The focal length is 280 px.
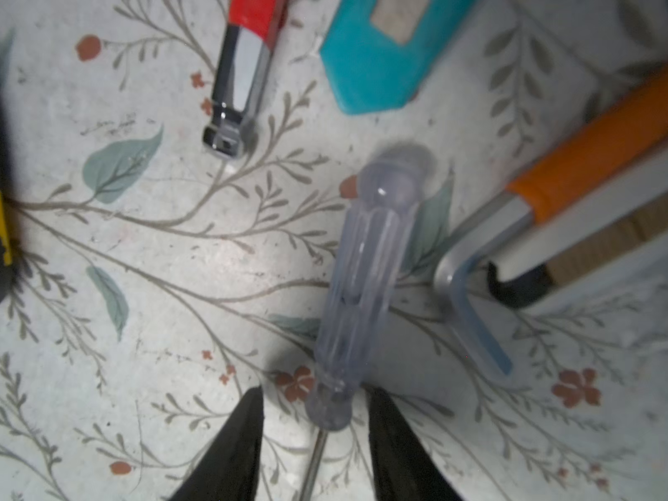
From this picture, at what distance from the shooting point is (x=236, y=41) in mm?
63

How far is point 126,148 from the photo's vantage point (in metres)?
0.080

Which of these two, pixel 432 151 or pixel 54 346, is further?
pixel 54 346

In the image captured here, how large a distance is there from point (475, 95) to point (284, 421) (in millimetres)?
115

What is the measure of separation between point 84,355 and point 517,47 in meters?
0.165

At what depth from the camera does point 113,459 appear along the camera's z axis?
0.116m

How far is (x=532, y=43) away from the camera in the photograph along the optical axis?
0.225 ft

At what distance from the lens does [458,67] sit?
0.071 m

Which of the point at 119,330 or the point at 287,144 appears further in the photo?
the point at 119,330

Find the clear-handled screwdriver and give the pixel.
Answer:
(368, 268)

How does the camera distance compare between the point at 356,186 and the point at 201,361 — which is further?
the point at 201,361

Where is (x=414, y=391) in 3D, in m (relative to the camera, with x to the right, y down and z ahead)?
(0.027, 0.044, 0.097)

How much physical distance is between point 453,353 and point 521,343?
0.020 metres

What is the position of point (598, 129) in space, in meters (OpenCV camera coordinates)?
(0.059, -0.026, 0.067)

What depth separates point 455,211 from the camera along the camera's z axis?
8.0 centimetres

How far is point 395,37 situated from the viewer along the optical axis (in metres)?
0.062

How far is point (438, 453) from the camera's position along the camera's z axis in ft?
0.339

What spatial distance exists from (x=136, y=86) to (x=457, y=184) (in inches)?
3.67
